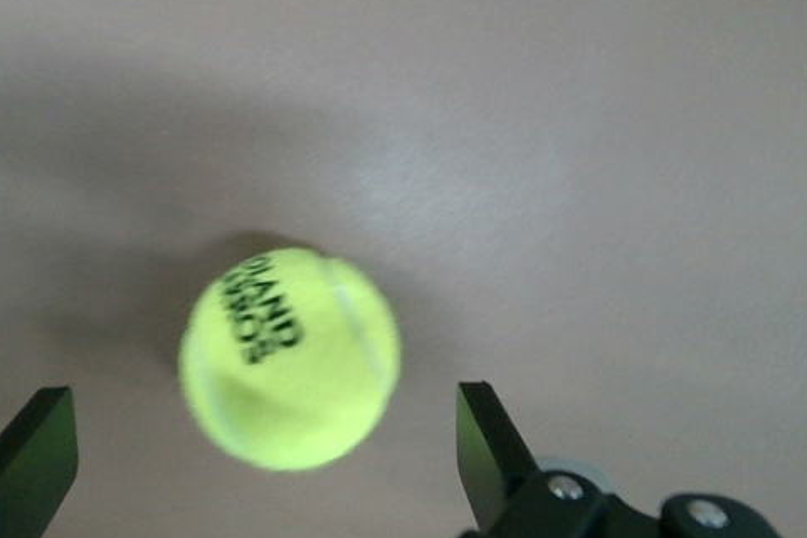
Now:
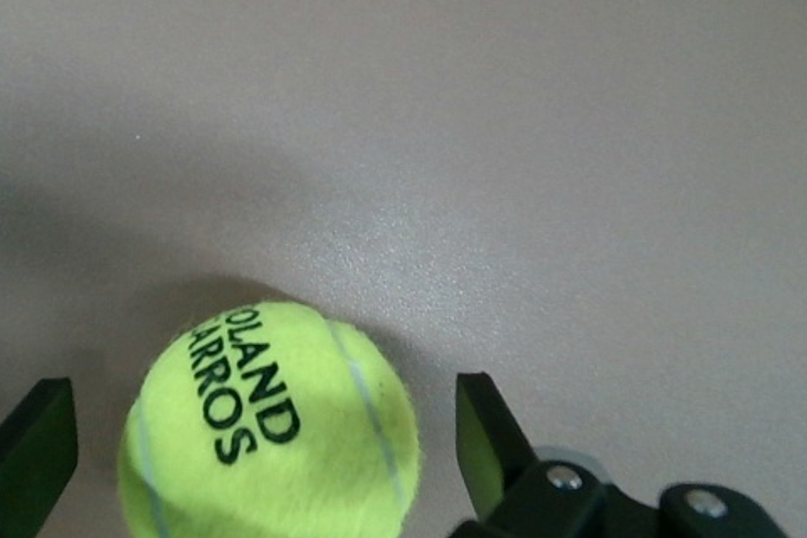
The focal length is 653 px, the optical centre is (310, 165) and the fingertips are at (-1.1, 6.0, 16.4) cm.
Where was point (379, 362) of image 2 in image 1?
[363, 284]
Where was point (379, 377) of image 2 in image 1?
[360, 296]
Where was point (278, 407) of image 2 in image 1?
[287, 323]
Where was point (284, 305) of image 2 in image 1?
[290, 250]
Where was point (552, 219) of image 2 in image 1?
[509, 152]
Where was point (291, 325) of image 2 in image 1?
[295, 265]
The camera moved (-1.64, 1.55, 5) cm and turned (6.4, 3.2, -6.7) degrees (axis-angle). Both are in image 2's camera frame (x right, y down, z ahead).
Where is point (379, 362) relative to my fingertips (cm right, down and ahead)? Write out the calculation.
Match in image 1: (363, 284)
Lens distortion: small
Corrected for the turn = (363, 284) rotated by (-6.4, -3.2, 6.7) degrees = (308, 364)
Parallax in x = 308 - 379 = -71 px
Pixels from centre = 308 - 310 = -2 px
Depth = (focal length * move right - pixels from centre * move ahead) / parallax = (653 * (-1.64) - (-2) * 5) / (-71) = (-1070.92 - (-10)) / (-71) = -1060.92 / (-71) = 14.9 cm
Right of the camera = (x - centre x) * depth / focal length = (379 - 310) * 14.9 / 653 = 1.6 cm
Down from the camera = (y - centre y) * depth / focal length = (362 - 165) * 14.9 / 653 = 4.5 cm
Offset = (right, down, depth) - fingertips = (1.6, 4.5, 14.9) - (-1.1, 6.0, 16.4) = (2.7, -1.5, -1.5) cm
Between the fingers? maybe
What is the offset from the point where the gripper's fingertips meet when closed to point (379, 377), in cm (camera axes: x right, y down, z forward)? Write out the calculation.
Match in image 1: (360, 296)
Lens distortion: small
Corrected for the turn = (360, 296) rotated by (-6.4, -3.2, 6.7) degrees = (304, 376)
Parallax in x = 304 - 379 = -75 px
Pixels from centre = 304 - 310 = -6 px
Depth = (focal length * move right - pixels from centre * move ahead) / parallax = (653 * (-1.64) - (-6) * 5) / (-75) = (-1070.92 - (-30)) / (-75) = -1040.92 / (-75) = 13.9 cm
Right of the camera = (x - centre x) * depth / focal length = (379 - 310) * 13.9 / 653 = 1.5 cm
Down from the camera = (y - centre y) * depth / focal length = (377 - 165) * 13.9 / 653 = 4.5 cm
Offset = (right, down, depth) - fingertips = (1.5, 4.5, 13.9) - (-1.1, 6.0, 16.4) = (2.6, -1.5, -2.5) cm
Between the fingers? maybe
